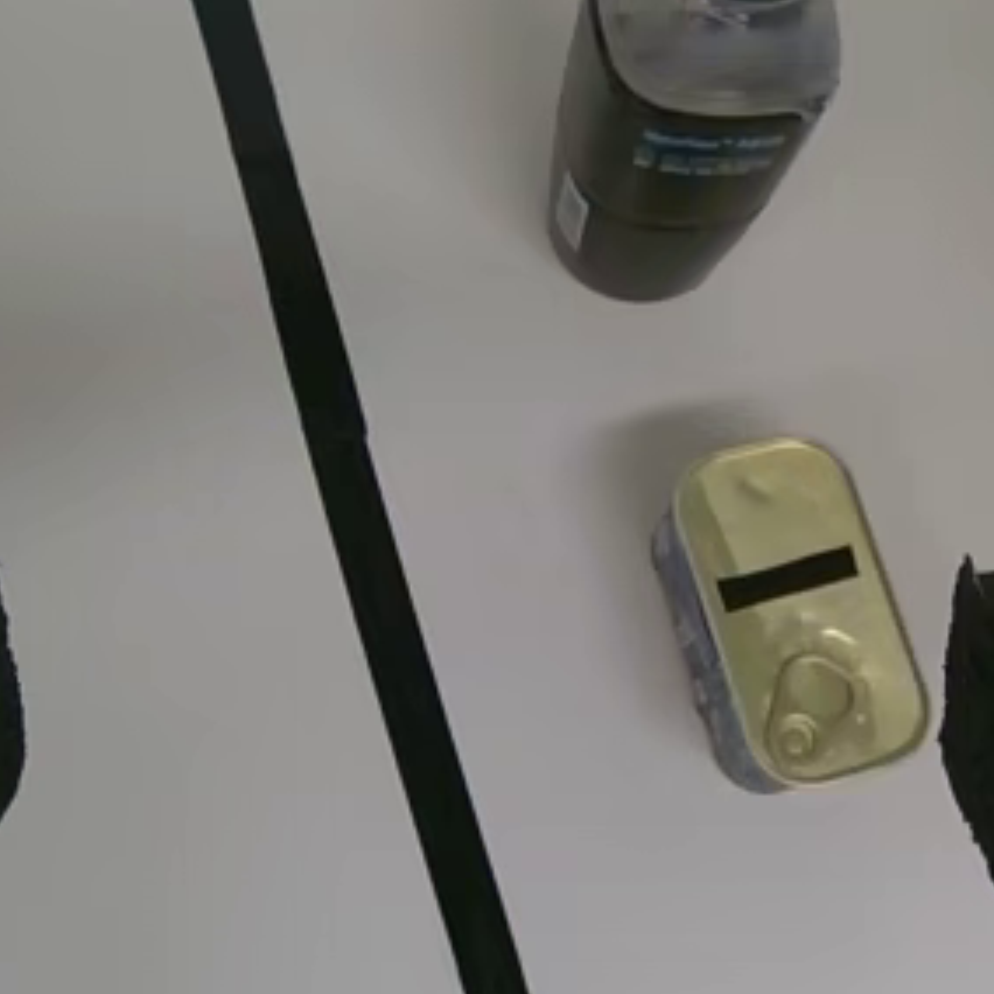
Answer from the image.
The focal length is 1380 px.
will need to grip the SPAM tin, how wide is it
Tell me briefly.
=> The physical width of the SPAM tin comes out to 6.2 cm.
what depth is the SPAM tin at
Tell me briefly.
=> The z-distance from the camera to the SPAM tin is 39.7 cm.
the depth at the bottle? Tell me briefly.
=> From the lens, the bottle is about 36.0 cm away.
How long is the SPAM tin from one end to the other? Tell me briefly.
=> At its longest, the SPAM tin measures roughly 9.9 cm.
